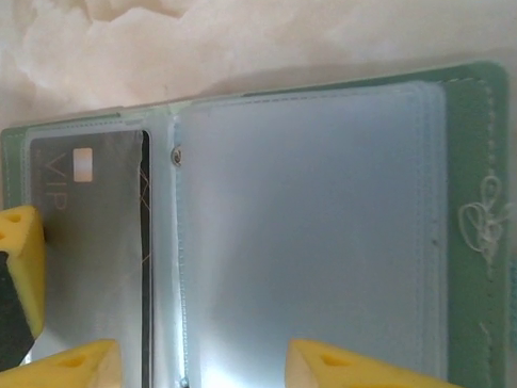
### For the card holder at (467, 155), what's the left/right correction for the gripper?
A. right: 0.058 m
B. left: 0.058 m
A

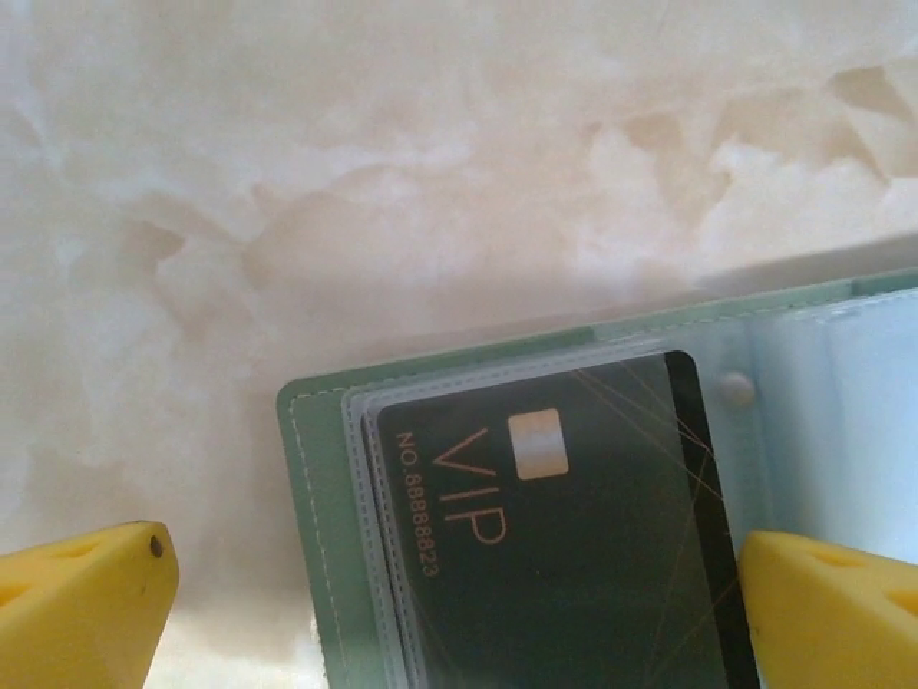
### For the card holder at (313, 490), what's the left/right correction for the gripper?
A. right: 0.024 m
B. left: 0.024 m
B

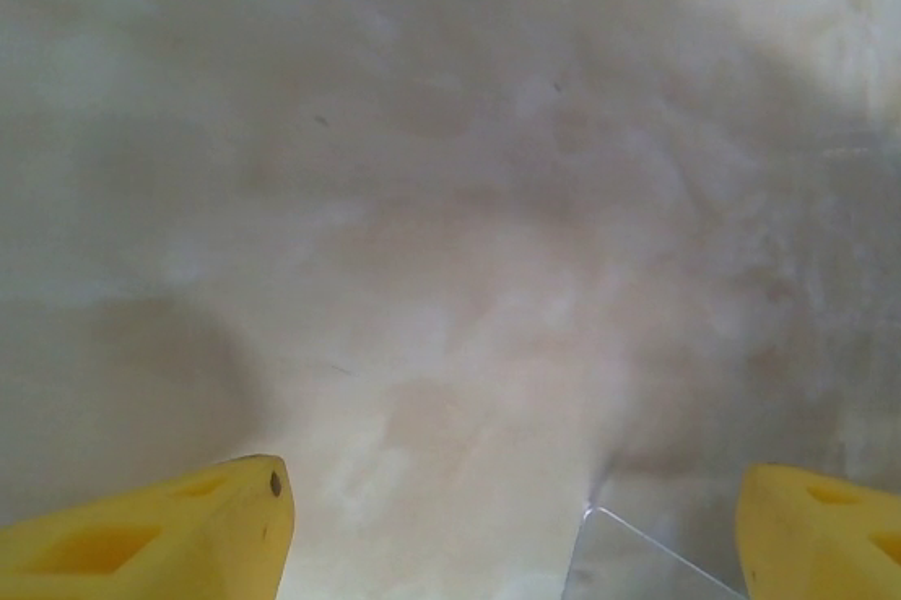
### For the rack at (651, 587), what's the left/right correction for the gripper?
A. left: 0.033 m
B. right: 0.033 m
B

